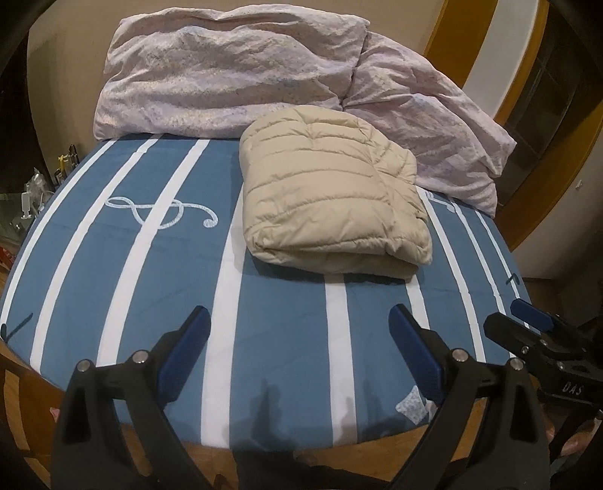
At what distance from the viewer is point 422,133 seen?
0.443m

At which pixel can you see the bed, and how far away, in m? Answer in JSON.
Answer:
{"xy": [283, 320], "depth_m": 0.253}

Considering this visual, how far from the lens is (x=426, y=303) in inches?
12.27

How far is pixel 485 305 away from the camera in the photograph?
0.340 m

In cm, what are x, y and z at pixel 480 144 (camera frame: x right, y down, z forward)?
(48.5, -27.3, 43.7)

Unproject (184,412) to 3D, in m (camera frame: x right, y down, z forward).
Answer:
(-0.115, 0.164, 0.163)

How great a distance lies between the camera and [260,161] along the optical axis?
0.976 feet

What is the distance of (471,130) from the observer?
0.424 metres

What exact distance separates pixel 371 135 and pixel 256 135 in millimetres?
212

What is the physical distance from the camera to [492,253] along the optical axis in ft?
1.503

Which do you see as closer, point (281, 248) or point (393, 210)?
point (281, 248)

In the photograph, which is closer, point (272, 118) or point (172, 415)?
point (172, 415)

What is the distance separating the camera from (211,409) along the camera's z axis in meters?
0.173

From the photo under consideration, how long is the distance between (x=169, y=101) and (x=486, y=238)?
34.19 inches

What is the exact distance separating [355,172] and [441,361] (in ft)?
0.885

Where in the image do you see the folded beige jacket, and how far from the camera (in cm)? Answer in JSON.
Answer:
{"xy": [332, 204], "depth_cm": 25.0}

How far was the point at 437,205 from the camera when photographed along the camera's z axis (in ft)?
1.647

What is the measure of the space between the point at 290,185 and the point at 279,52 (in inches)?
13.31

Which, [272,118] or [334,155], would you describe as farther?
[272,118]
